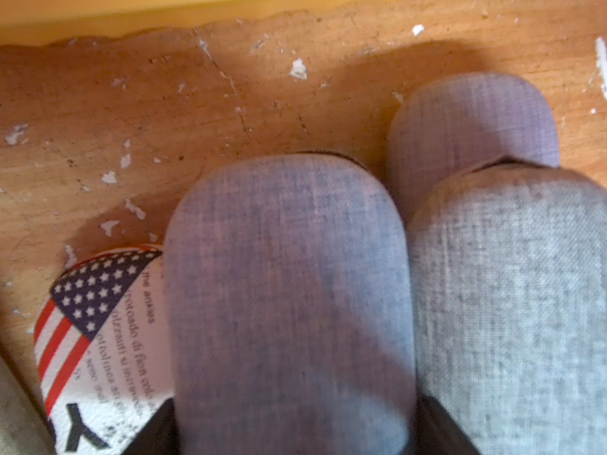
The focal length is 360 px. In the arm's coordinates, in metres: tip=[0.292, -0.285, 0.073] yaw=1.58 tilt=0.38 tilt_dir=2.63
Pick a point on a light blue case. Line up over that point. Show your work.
Light blue case: at (289, 291)
Going straight down, the gripper lands at: (295, 416)
Gap right in the picture ≈ -0.004 m
Gap up in the picture ≈ 0.037 m
Picture right, in the arm's axes = (cos(yaw), sin(yaw)) = (cos(1.58), sin(1.58)) = (-0.009, 1.000)
Picture up, in the arm's axes = (-sin(yaw), cos(yaw)) = (-1.000, -0.009)
Move = gap right · picture right + gap up · picture up = -0.004 · (-0.009, 1.000) + 0.037 · (-1.000, -0.009) = (-0.037, -0.004) m
Goal = tip + move = (0.292, -0.285) + (-0.037, -0.004) = (0.255, -0.289) m
Length of the move = √((-0.037)² + (-0.004)²) = 0.037 m
Lined up to begin with (within 0.02 m)? 0.037 ≥ 0.02, so no
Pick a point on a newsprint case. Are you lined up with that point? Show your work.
Newsprint case: at (106, 347)
Going straight down, the gripper lands at: (295, 416)
Gap right in the picture ≈ -0.054 m
Gap up in the picture ≈ 0.011 m
Picture right, in the arm's axes = (cos(yaw), sin(yaw)) = (cos(1.58), sin(1.58)) = (-0.009, 1.000)
Picture up, in the arm's axes = (-sin(yaw), cos(yaw)) = (-1.000, -0.009)
Move = gap right · picture right + gap up · picture up = -0.054 · (-0.009, 1.000) + 0.011 · (-1.000, -0.009) = (-0.011, -0.054) m
Goal = tip + move = (0.292, -0.285) + (-0.011, -0.054) = (0.281, -0.339) m
Length of the move = √((-0.011)² + (-0.054)²) = 0.055 m
Lined up (within 0.02 m)? 0.055 ≥ 0.02, so no
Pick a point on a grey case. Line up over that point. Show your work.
Grey case: at (521, 317)
Going straight down, the gripper lands at: (295, 416)
Gap right in the picture ≈ 0.050 m
Gap up in the picture ≈ 0.029 m
Picture right, in the arm's axes = (cos(yaw), sin(yaw)) = (cos(1.58), sin(1.58)) = (-0.009, 1.000)
Picture up, in the arm's axes = (-sin(yaw), cos(yaw)) = (-1.000, -0.009)
Move = gap right · picture right + gap up · picture up = 0.050 · (-0.009, 1.000) + 0.029 · (-1.000, -0.009) = (-0.029, 0.050) m
Goal = tip + move = (0.292, -0.285) + (-0.029, 0.050) = (0.263, -0.235) m
Length of the move = √((-0.029)² + 0.050²) = 0.058 m
Lined up to begin with (within 0.02 m)? 0.058 ≥ 0.02, so no
